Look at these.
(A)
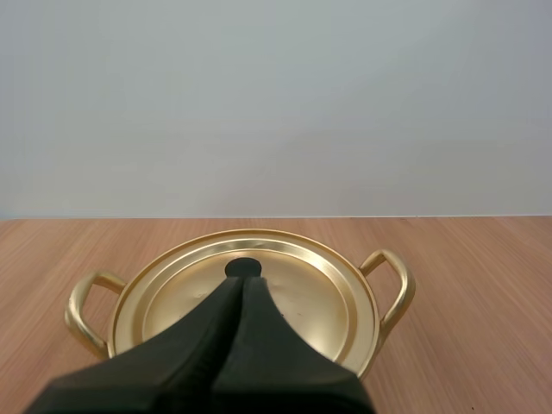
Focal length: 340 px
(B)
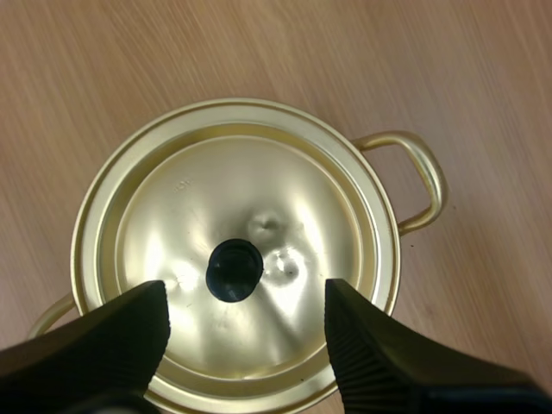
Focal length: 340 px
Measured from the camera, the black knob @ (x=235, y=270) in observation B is 15 cm away.
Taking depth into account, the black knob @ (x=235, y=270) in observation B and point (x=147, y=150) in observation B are 8 cm apart.
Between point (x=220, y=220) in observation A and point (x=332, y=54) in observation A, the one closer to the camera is point (x=332, y=54) in observation A.
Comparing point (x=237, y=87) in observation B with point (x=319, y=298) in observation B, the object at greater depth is point (x=237, y=87) in observation B.
